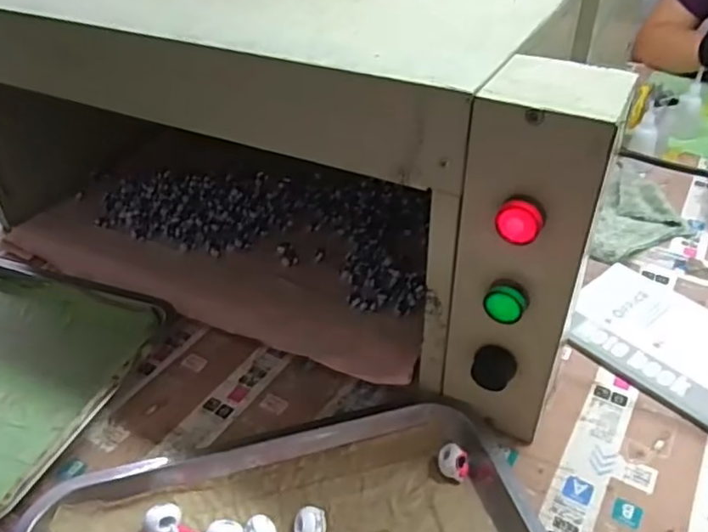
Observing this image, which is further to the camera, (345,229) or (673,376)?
(345,229)

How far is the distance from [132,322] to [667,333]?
508mm

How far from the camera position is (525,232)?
1.196 ft

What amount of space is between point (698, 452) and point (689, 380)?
68mm

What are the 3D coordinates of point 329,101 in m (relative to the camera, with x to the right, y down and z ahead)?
(-0.016, -0.112, 0.413)

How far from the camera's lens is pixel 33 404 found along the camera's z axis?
1.710 feet

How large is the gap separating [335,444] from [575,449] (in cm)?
19.2

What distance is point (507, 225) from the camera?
14.46 inches

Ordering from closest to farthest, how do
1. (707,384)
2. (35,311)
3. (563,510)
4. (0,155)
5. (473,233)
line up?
(473,233) → (563,510) → (707,384) → (35,311) → (0,155)

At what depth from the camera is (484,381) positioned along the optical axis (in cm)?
44.3

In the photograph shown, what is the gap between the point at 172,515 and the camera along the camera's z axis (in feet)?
1.382

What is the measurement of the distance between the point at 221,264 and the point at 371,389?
234mm

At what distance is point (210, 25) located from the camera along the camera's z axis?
465mm

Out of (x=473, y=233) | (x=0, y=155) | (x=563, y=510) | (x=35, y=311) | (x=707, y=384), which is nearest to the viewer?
(x=473, y=233)

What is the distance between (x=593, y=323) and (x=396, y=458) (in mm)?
242

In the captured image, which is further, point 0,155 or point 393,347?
point 0,155

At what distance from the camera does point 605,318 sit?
1.913 feet

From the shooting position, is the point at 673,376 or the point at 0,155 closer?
the point at 673,376

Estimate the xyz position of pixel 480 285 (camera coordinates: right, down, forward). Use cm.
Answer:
(8.9, 1.4, 42.0)

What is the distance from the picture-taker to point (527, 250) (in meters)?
0.386

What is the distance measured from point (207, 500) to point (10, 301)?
337mm

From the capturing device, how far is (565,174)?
0.345 metres

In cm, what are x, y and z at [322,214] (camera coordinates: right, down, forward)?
(-3.7, -6.1, 71.6)
